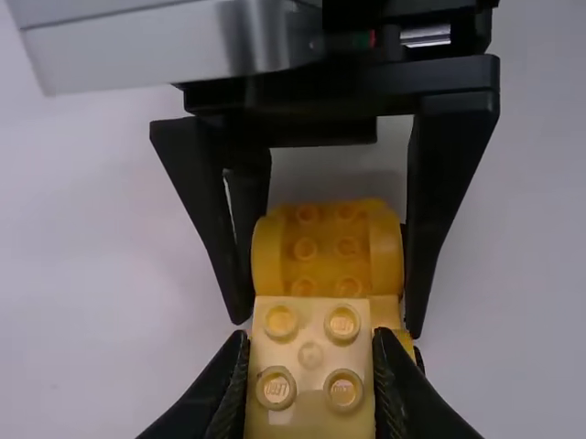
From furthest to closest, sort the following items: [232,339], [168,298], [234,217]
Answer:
[168,298]
[234,217]
[232,339]

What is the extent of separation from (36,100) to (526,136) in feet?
1.037

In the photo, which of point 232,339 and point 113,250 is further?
point 113,250

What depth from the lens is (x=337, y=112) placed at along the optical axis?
0.108 metres

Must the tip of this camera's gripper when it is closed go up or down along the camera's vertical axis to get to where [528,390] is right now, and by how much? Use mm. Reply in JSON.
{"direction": "down", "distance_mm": 25}

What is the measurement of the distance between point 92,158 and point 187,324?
0.421 feet

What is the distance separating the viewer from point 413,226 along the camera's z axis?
109mm

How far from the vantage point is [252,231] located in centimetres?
14.3

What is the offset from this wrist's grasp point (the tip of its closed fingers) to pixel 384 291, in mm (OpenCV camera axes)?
(28, -11, 30)

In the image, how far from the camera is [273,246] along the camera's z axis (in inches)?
4.94

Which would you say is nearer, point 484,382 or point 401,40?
point 401,40

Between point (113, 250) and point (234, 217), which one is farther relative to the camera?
point (113, 250)

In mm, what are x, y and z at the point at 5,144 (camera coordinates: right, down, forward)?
(-196, -53, 235)

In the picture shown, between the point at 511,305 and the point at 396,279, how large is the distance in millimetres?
55

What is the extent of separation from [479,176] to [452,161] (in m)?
0.087

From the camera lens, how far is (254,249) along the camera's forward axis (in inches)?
5.02

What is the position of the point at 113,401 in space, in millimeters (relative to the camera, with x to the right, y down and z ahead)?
(-76, 73, 145)

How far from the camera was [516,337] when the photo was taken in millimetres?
135

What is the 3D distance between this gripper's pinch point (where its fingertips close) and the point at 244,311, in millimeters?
52

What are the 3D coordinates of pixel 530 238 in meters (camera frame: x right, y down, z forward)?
(0.099, 0.007, 0.152)

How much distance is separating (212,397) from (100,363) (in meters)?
0.117

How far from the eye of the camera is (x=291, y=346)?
8.2cm

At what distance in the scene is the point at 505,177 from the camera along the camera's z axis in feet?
0.552

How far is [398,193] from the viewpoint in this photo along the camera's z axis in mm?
174

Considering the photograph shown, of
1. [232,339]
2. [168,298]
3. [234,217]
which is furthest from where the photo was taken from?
[168,298]

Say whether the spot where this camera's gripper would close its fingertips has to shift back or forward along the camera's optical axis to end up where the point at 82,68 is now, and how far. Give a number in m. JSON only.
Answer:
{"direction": "back", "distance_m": 0.041}

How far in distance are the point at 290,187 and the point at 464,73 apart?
107 mm
